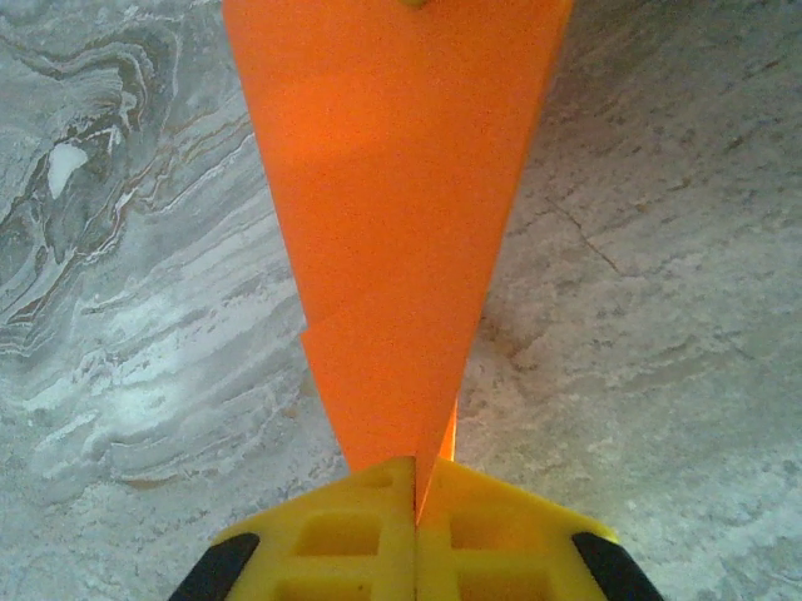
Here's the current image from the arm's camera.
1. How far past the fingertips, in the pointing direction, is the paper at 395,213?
4.2 centimeters
